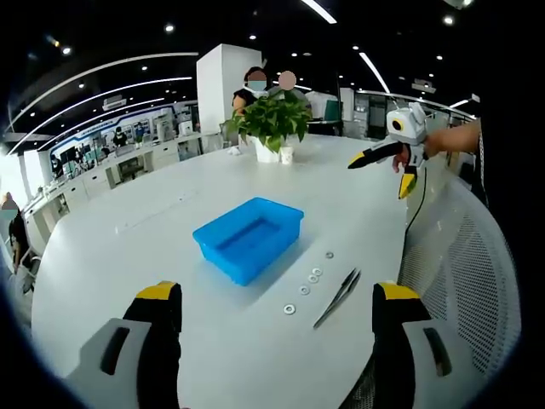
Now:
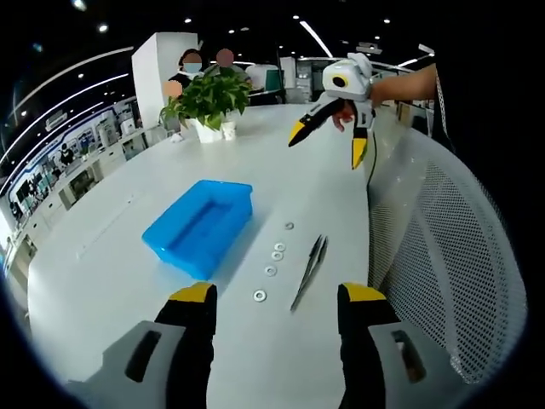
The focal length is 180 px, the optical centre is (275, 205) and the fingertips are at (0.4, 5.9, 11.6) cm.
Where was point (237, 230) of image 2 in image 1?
[282, 249]
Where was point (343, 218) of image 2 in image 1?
[379, 256]
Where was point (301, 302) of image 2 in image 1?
[325, 322]
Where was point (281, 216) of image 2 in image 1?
[324, 245]
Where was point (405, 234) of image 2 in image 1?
[431, 283]
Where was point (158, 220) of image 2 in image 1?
[211, 223]
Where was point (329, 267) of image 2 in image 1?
[357, 298]
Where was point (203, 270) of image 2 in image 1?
[245, 276]
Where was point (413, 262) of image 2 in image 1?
[431, 309]
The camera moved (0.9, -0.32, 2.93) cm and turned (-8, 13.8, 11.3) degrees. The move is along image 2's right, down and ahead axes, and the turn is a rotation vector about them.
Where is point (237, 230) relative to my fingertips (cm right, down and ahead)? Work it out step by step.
Match in image 1: (282, 249)
Lens distortion: small
With the camera's turn undone = (282, 249) rotated by (8, -13.8, -11.3) degrees = (245, 226)
Parallax in x = 245 - 237 = 8 px, too small to triangulate
Depth ~ 27.4 cm
Right of the camera ~ -6.0 cm
Down from the camera ~ 3.9 cm
Offset = (right, down, depth) - fingertips = (-6.0, 3.9, 27.4) - (0.4, 5.9, 11.6) = (-6.4, -2.0, 15.8) cm
Is that point where the fingertips would close? no
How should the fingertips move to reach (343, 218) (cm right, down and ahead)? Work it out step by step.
Match in image 1: (379, 256)
Lens distortion: too large to triangulate
Depth ~ 28.8 cm
Right of the camera ~ 11.4 cm
Down from the camera ~ 2.3 cm
Offset = (right, down, depth) - fingertips = (11.4, 2.3, 28.8) - (0.4, 5.9, 11.6) = (11.0, -3.6, 17.2) cm
Is that point where the fingertips would close? no
